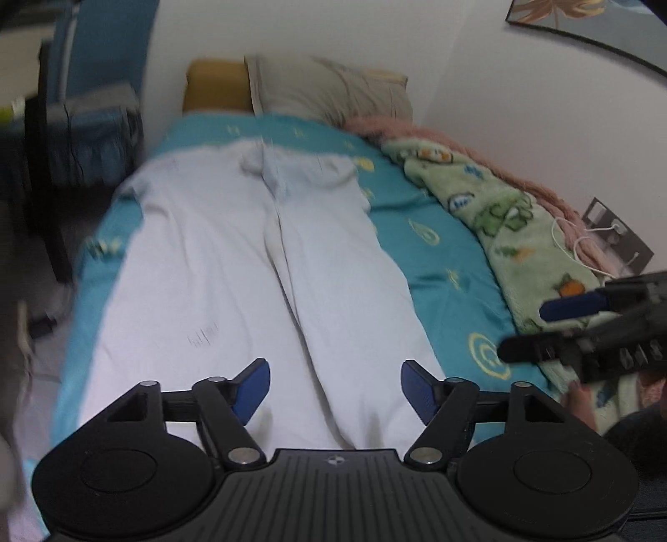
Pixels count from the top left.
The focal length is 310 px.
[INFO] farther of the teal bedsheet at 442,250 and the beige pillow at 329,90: the beige pillow
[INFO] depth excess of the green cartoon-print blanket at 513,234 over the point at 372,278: 20.6 centimetres
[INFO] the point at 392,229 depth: 55.8 centimetres
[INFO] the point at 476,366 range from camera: 34.5 centimetres
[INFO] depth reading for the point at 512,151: 92.9 centimetres
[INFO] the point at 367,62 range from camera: 107.3 centimetres
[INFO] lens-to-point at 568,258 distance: 48.4 centimetres
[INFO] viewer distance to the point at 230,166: 51.8 centimetres
